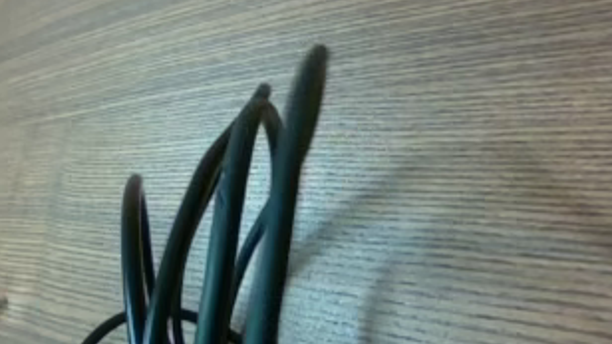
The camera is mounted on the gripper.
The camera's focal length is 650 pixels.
The distance between the lens and the surface at (28, 201) is 11.9 inches.
The distance between the lens and the surface at (76, 0) is 13.1 inches.
The distance between the lens and the surface at (396, 110) is 8.0 inches.
The distance between the lens and the surface at (499, 150) is 7.2 inches.
The distance between the lens and the surface at (114, 285) is 9.9 inches.
